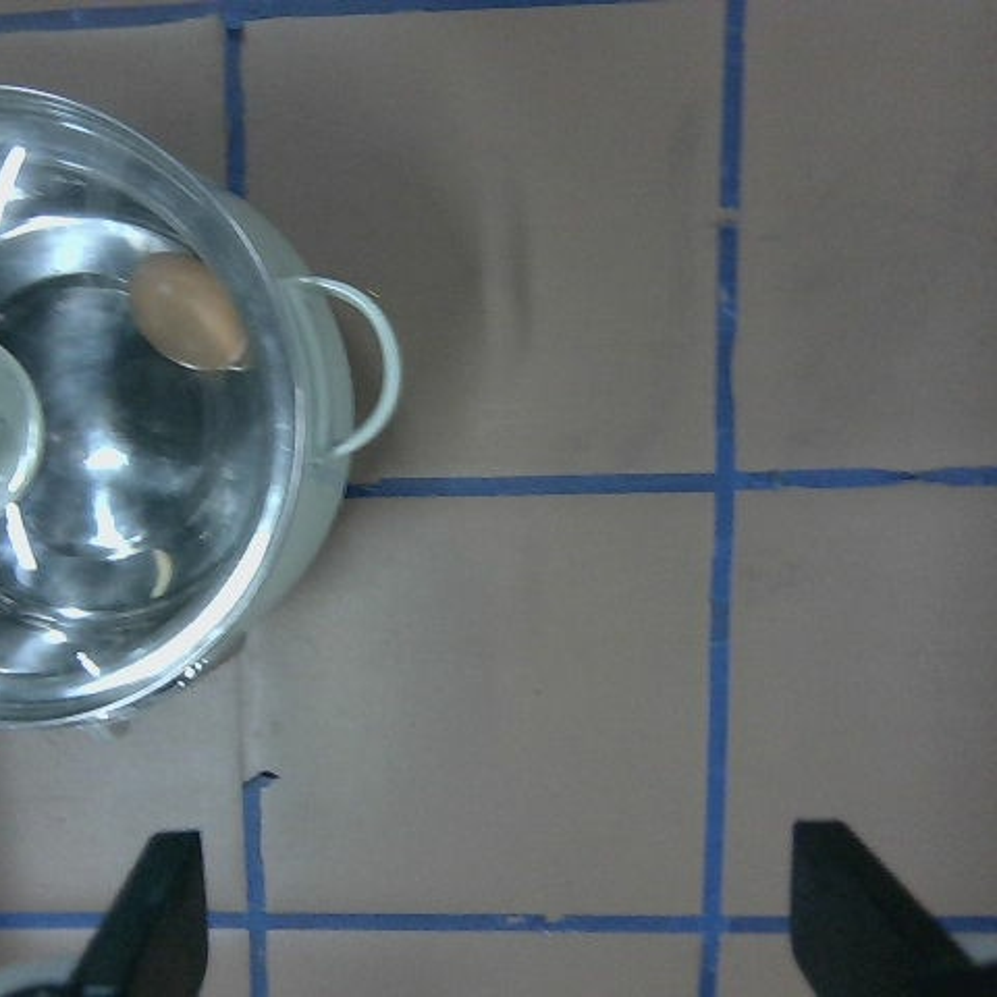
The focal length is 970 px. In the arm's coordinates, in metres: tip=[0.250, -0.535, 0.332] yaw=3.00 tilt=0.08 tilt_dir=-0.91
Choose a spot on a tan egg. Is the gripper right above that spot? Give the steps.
Tan egg: pixel (181, 306)
Going straight down, the gripper lands at: (484, 574)
Error right in the image: about -0.127 m
Error up in the image: about 0.128 m
Image right, in the arm's axes = (cos(yaw), sin(yaw)) = (cos(3.00), sin(3.00)) = (-0.990, 0.141)
Image up, in the arm's axes = (-sin(yaw), cos(yaw)) = (-0.141, -0.990)
Move = error right * image right + error up * image up = -0.127 * (-0.990, 0.141) + 0.128 * (-0.141, -0.990) = (0.108, -0.145) m
Target = tip + move = (0.250, -0.535) + (0.108, -0.145) = (0.358, -0.680) m
Length of the move = sqrt(0.108^2 + (-0.145)^2) = 0.181 m
Lined up (within 0.02 m)? 0.181 >= 0.02, so no
